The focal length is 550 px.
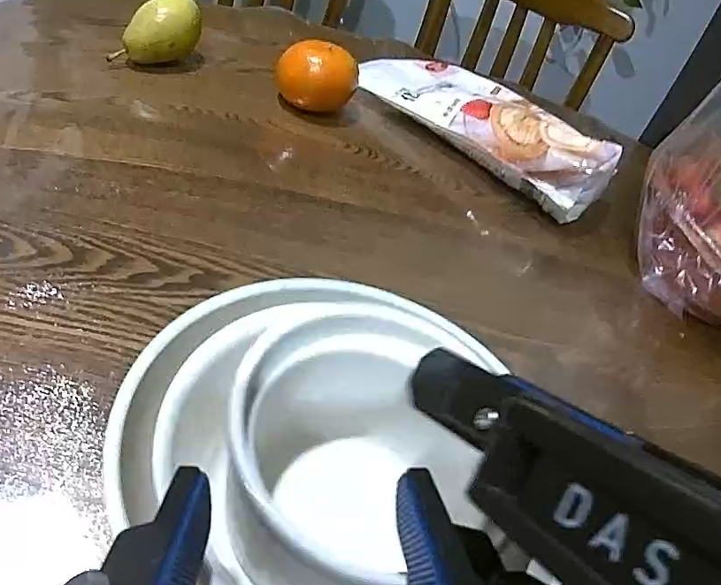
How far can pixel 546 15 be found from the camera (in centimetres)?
96.6

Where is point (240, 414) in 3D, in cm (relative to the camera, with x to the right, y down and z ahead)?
(-2.7, 2.7, 11.8)

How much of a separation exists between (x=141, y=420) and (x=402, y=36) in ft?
4.596

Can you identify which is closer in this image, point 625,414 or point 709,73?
point 625,414

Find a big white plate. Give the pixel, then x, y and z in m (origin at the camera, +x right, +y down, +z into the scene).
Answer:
(131, 414), at (-0.060, 0.031, 0.131)

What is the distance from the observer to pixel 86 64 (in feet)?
1.174

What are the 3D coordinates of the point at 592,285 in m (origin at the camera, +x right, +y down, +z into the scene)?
(0.164, -0.007, 0.360)

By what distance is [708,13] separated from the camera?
1.203 meters

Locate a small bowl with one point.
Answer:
(334, 475)

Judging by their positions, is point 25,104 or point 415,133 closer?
point 25,104

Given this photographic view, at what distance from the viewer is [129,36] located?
35.1cm

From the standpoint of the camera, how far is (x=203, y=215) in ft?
0.909

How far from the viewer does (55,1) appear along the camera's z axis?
0.438 metres

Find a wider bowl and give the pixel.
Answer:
[184, 405]

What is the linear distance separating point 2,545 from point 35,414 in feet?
0.176

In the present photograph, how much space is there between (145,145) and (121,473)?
0.240 metres

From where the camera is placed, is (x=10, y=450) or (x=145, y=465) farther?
(x=10, y=450)

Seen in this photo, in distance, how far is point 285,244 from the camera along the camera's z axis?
0.281 metres

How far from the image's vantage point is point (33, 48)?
1.182 ft

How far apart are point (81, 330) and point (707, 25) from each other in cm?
176.2
